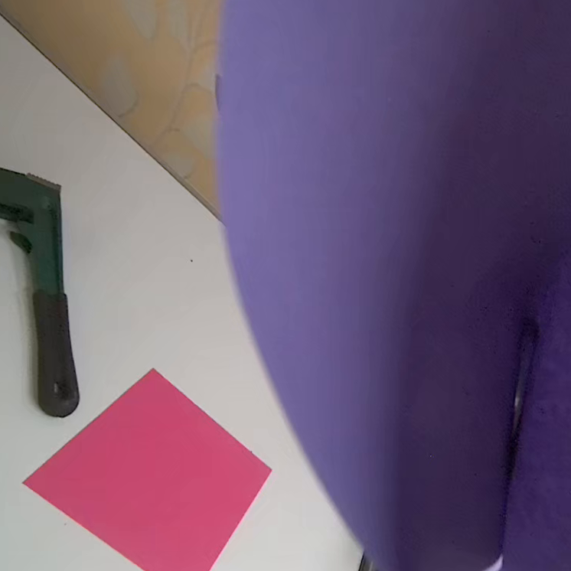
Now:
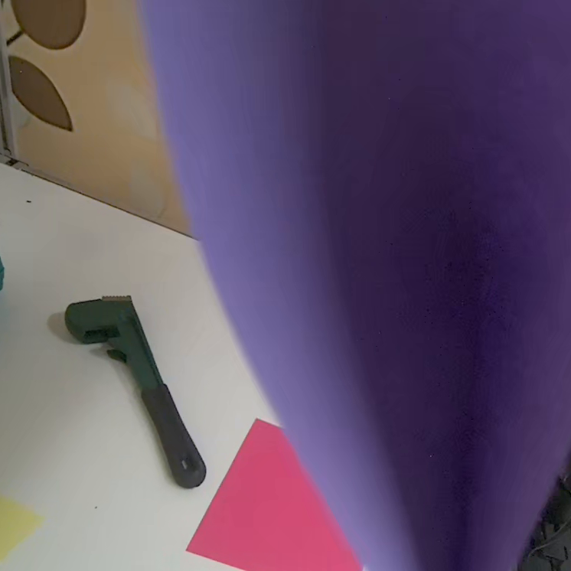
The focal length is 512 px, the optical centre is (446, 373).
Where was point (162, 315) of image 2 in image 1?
[88, 225]
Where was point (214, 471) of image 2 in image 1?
[87, 408]
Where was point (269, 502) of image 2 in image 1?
[135, 462]
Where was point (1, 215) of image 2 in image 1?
out of view
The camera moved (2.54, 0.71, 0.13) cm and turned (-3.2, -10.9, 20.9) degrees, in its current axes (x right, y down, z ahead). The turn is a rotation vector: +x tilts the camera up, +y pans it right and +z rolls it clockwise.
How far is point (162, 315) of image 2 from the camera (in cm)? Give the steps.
Same point in image 1: (88, 225)
Lens distortion: small, but non-square pixels can throw off triangulation
Depth ~ 56.8 cm
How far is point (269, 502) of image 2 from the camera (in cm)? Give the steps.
Same point in image 1: (135, 462)
Lens distortion: small, but non-square pixels can throw off triangulation
Depth ~ 47.3 cm
